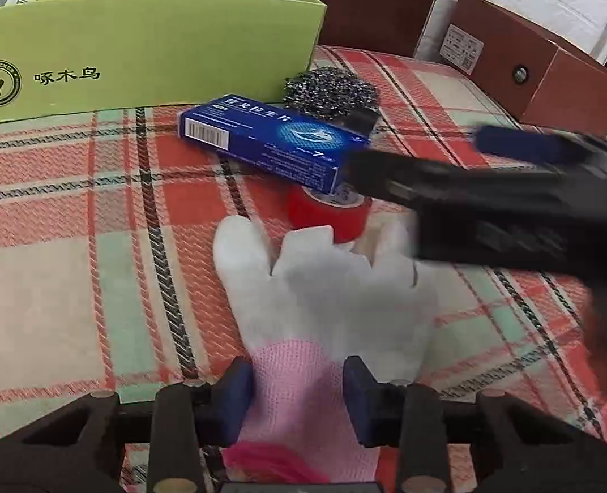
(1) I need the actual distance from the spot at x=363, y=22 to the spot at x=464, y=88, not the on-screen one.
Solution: about 14.5 cm
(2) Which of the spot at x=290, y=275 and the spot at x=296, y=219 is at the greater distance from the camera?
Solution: the spot at x=296, y=219
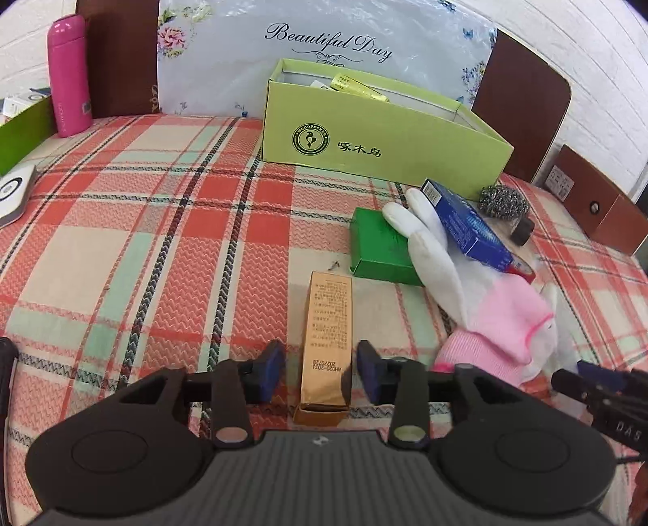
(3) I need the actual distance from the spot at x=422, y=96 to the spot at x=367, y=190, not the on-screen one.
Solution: about 21.9 cm
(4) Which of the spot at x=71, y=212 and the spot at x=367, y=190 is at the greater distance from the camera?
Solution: the spot at x=367, y=190
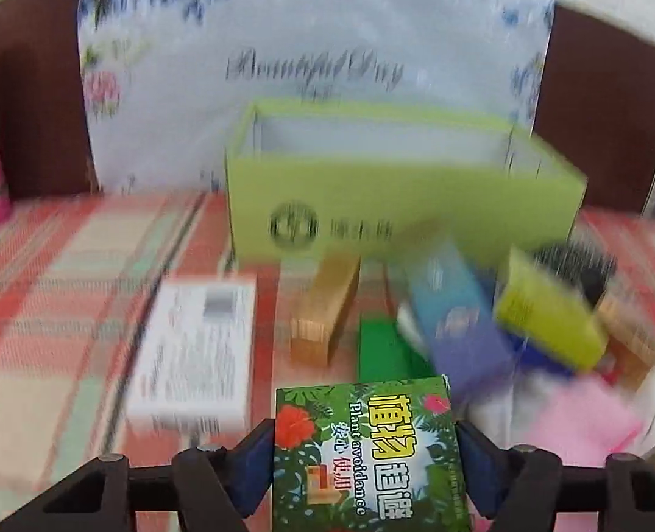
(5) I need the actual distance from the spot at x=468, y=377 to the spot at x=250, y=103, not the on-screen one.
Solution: about 34.1 cm
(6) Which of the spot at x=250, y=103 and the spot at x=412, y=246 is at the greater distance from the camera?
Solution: the spot at x=250, y=103
